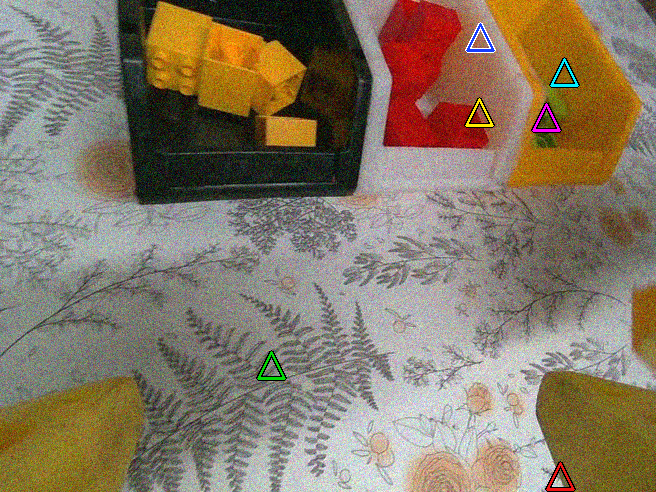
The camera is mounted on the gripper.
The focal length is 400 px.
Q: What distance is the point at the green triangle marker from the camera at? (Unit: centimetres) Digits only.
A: 21.0
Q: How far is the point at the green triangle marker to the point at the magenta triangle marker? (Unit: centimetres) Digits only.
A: 31.5
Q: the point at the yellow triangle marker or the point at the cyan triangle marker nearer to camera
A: point at the yellow triangle marker
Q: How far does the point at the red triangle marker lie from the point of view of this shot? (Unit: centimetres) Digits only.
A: 8.7
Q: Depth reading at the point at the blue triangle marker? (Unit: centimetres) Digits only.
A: 28.2
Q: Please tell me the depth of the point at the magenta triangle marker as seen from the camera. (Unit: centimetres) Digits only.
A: 34.9
